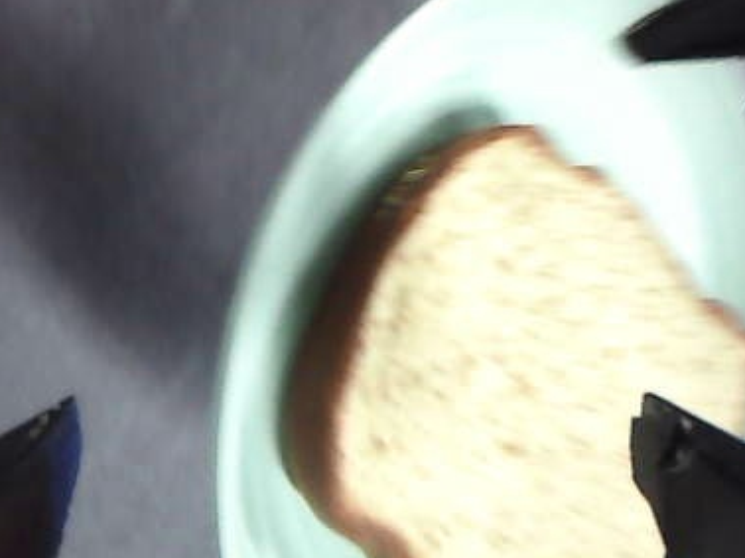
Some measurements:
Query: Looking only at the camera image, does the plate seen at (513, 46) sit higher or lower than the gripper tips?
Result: Higher.
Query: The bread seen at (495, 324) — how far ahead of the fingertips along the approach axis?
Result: 8.4cm.
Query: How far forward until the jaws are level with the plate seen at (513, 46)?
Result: 11.1cm.
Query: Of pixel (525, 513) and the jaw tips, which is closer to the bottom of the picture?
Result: Pixel (525, 513).
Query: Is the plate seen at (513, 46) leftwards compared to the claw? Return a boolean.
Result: False
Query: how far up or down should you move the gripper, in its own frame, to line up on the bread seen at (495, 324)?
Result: 2.3cm down.
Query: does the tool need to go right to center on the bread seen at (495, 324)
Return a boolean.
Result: True
